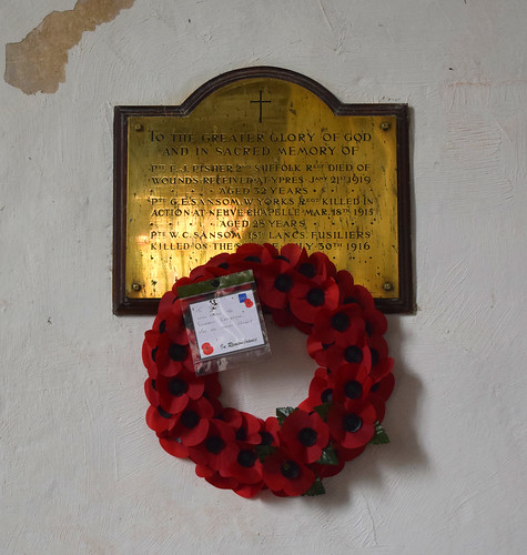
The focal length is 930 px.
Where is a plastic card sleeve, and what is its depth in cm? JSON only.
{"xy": [223, 322], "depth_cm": 148.3}
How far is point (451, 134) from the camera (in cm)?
159.2
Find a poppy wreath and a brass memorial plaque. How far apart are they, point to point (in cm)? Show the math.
Poppy wreath: pixel (291, 430), depth ≈ 146.6 cm
Brass memorial plaque: pixel (261, 183), depth ≈ 157.2 cm
Offset across the image ≈ 40.3 cm
Depth offset = 157.2 − 146.6 = 10.6 cm
Distance = √(offset across the image² + depth offset²) = √(40.3² + 10.6²) = 41.7 cm
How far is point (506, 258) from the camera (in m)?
1.569
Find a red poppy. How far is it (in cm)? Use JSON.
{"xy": [174, 391], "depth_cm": 148.2}
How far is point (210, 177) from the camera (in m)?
1.576
